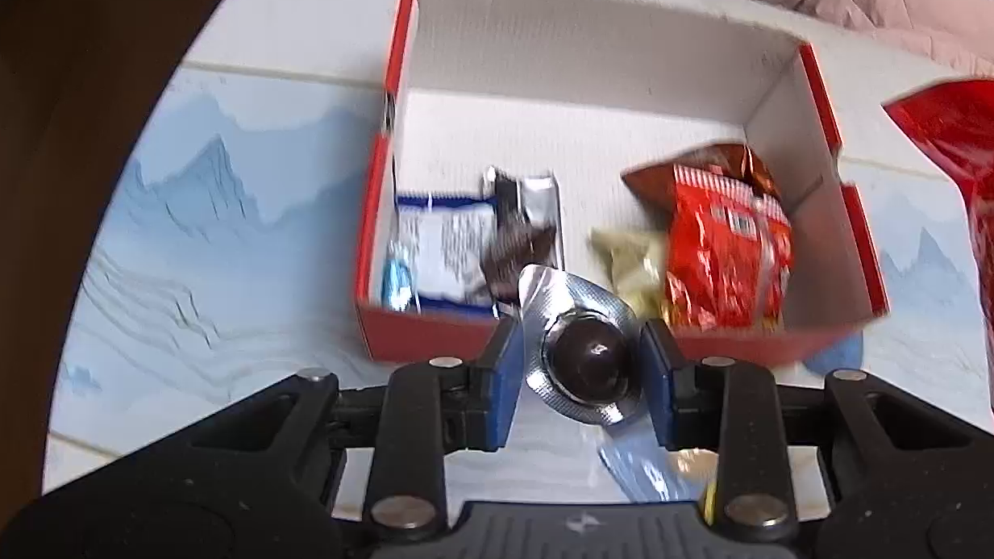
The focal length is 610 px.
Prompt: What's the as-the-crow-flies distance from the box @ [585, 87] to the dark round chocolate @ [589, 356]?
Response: ~32.3 cm

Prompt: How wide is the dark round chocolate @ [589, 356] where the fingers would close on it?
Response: roughly 2.2 cm

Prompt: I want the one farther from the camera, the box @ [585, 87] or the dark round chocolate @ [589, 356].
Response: Farther: the box

